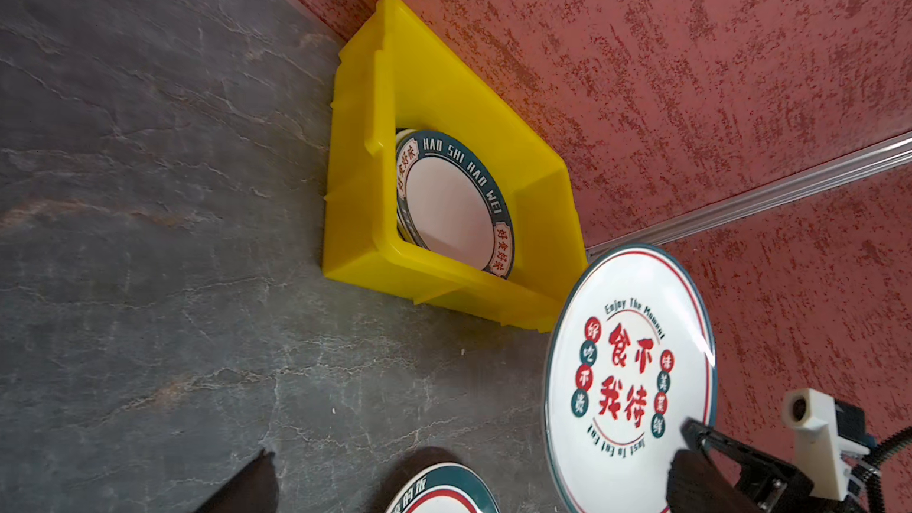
does the tool need to go right to center on the dark-banded plate located at [451, 203]
Nope

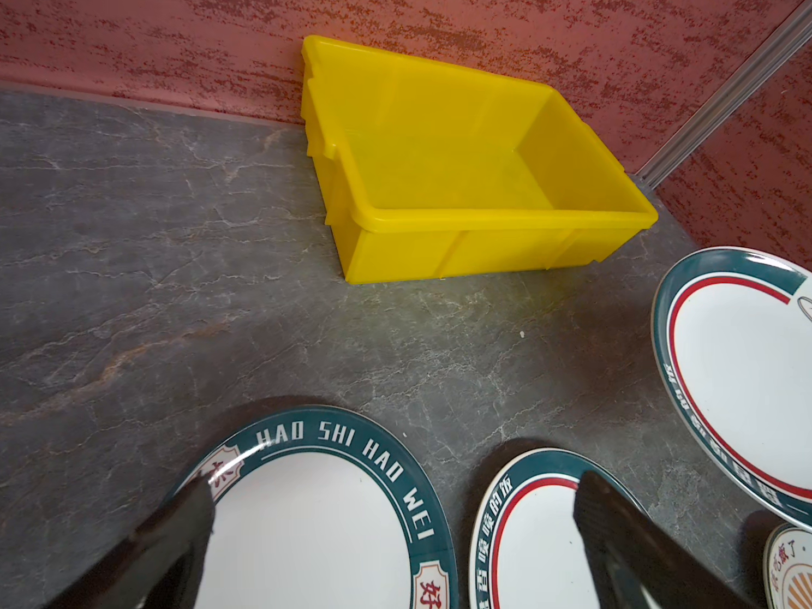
does the tool need to go right to center on the lettered teal-rimmed plate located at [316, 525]
Nope

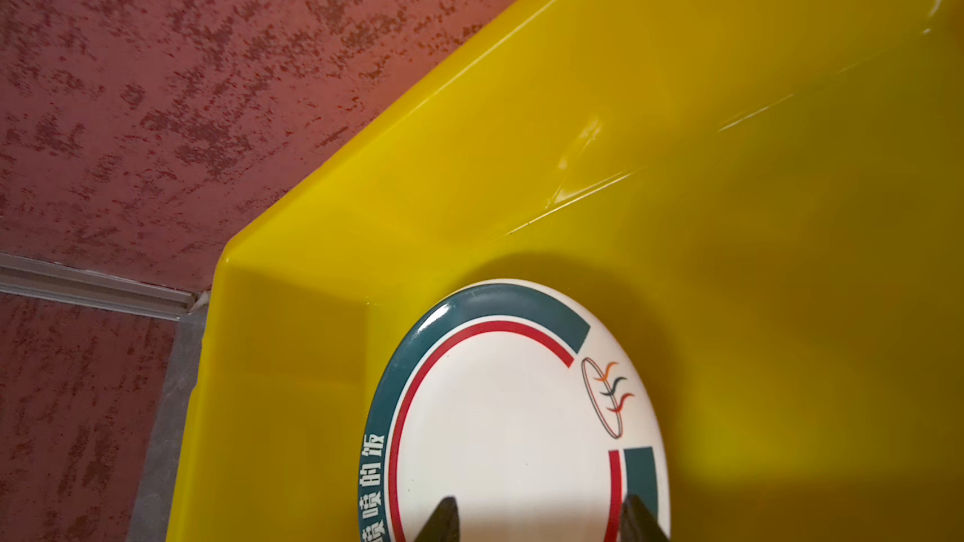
does the tool need to go right to center on the teal-rimmed plate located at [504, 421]
Nope

